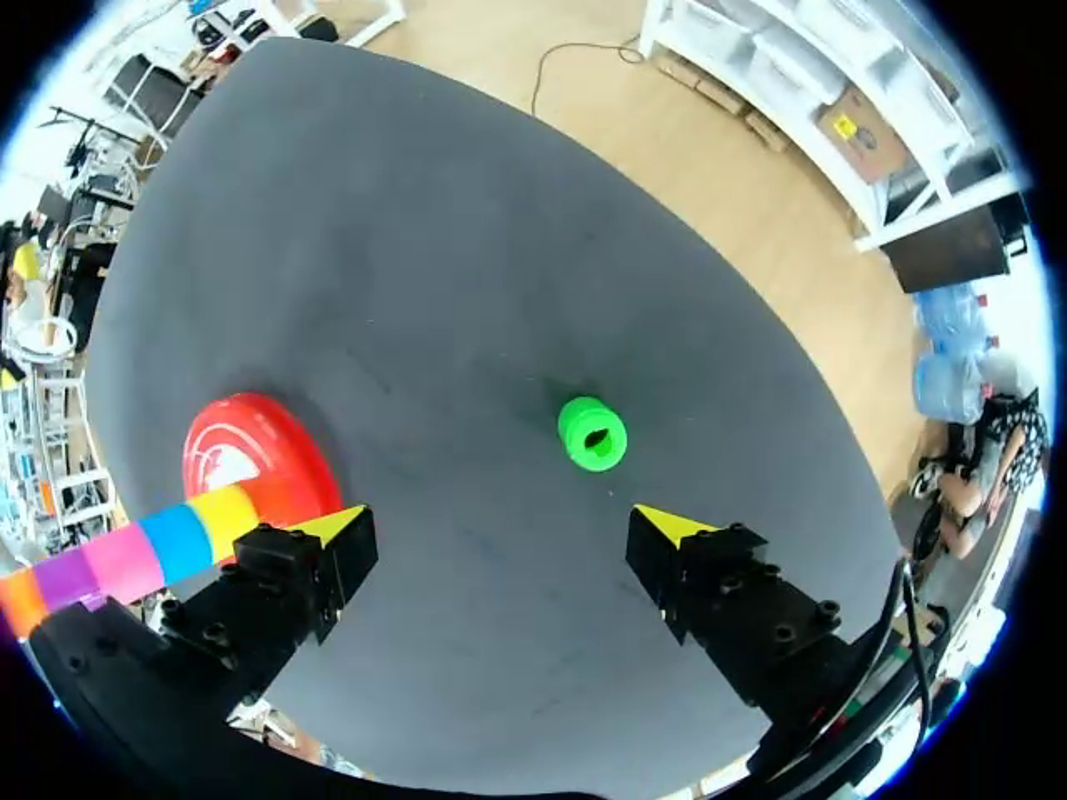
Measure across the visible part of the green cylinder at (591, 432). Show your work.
Real size: about 2.4 cm
Edges: (569, 455), (612, 412)
Size in pixels = sqrt((612 - 569)^2 + (455 - 412)^2) = 61 px
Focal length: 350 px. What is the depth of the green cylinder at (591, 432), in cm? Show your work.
Distance = focal length * real size / size in pixels = 350 * 2.4 / 61 = 13.8 cm
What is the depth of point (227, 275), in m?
0.206
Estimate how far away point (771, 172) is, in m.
0.779
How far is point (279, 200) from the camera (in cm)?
19.8
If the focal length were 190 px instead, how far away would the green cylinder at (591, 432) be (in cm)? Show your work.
Distance = focal length * real size / size in pixels = 190 * 2.4 / 61 = 7.5 cm
